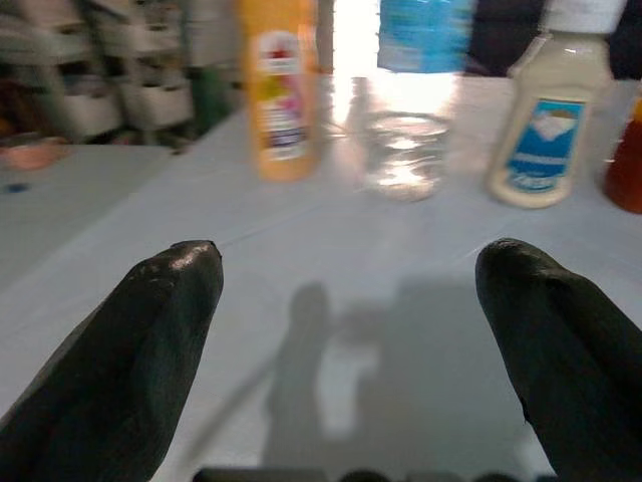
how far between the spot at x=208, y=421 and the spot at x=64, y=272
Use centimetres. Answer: 14.8 cm
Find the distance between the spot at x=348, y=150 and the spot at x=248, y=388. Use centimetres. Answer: 29.5 cm
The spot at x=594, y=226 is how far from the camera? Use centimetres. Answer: 27.8 cm
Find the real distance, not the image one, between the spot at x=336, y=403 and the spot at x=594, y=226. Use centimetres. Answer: 22.5 cm
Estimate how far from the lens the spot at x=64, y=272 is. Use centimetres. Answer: 24.7 cm
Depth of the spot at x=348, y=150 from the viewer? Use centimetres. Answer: 42.0 cm
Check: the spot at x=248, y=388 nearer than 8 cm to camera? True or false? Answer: False
